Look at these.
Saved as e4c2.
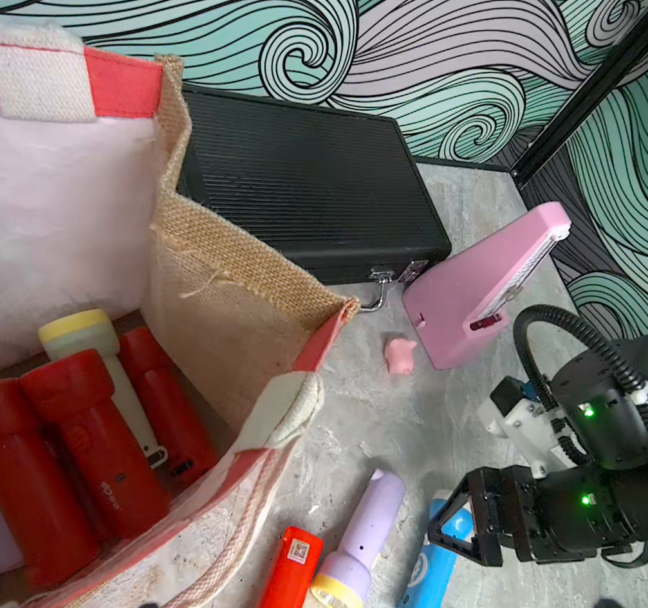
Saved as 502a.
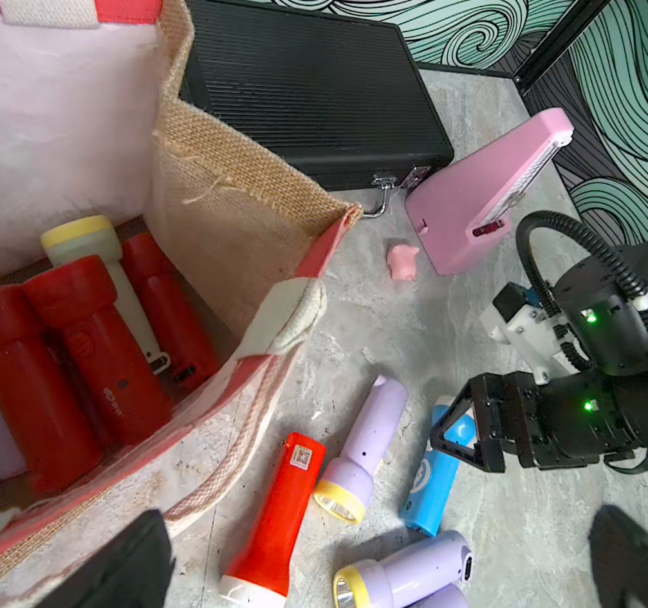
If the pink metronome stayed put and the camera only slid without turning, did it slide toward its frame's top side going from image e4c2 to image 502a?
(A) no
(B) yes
A
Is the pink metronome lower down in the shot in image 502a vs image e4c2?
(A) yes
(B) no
B
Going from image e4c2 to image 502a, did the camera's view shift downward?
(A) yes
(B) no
A
